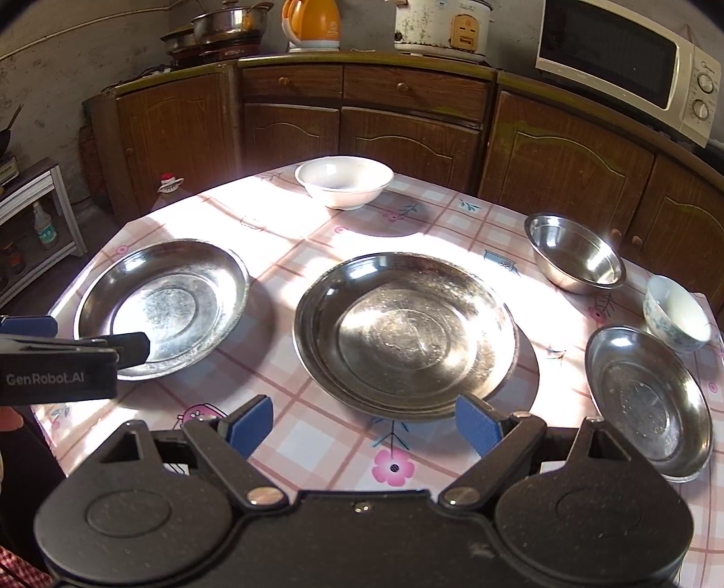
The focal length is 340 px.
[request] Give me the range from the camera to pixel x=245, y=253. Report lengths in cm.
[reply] 42.2 cm
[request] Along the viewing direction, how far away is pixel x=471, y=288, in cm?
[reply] 36.3 cm
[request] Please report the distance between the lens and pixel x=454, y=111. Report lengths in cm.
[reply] 65.2 cm
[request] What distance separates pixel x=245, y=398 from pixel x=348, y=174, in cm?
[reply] 42.3 cm
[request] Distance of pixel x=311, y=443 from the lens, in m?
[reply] 0.253 m
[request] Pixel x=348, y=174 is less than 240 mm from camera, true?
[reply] no
